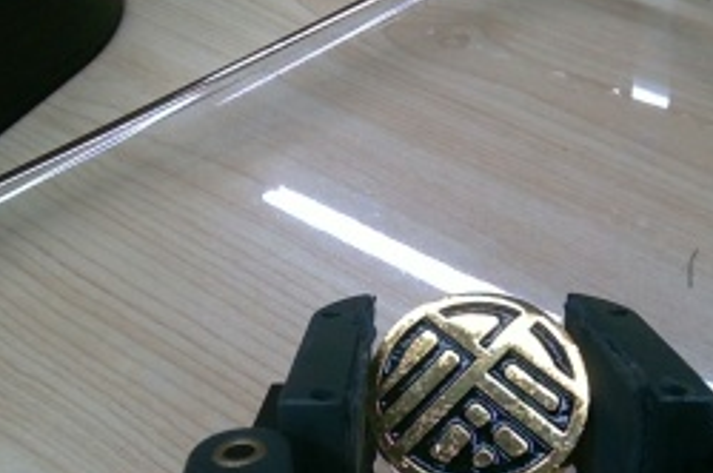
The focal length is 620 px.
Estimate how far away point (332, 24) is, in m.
0.202
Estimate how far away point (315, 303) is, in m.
0.150
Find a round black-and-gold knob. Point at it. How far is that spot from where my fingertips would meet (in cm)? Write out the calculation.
Where the fingertips would meet: at (464, 335), depth ≈ 11.2 cm
Round black-and-gold knob: at (480, 380), depth ≈ 8.8 cm
Ahead = object depth - fingertip depth = 8.8 - 11.2 = -2.4 cm
Right of the fingertips ≈ 0.0 cm
Down from the fingertips ≈ 0.5 cm
Straight-line distance = sqrt(ahead^2 + right^2 + down^2) = sqrt((-2.4)^2 + 0.0^2 + 0.5^2) = 2.5 cm
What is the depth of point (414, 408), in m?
0.088
